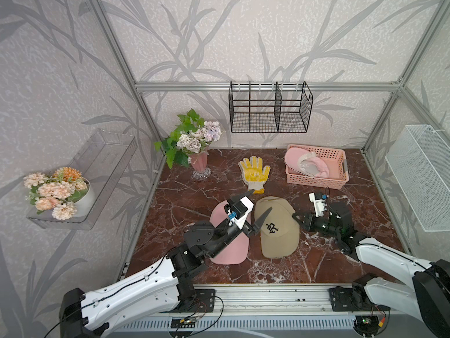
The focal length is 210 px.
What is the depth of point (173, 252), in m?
0.529
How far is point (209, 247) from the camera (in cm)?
50.2
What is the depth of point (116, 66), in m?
0.858
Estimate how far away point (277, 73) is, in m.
0.946
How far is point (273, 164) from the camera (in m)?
1.163
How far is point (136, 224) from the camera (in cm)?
99.1
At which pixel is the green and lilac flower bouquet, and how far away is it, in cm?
(190, 140), 84.3 cm
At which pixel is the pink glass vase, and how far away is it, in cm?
(199, 161), 98.9 cm
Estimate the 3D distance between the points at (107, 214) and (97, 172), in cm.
17.9
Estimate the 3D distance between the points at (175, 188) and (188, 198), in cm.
9.0
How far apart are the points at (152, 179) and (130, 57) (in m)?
0.588
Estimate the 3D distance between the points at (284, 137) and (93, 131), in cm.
87.7
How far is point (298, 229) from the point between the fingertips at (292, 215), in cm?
5.6
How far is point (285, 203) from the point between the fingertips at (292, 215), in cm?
5.9
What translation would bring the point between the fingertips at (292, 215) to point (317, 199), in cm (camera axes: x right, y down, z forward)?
8.2, -7.2, -6.0
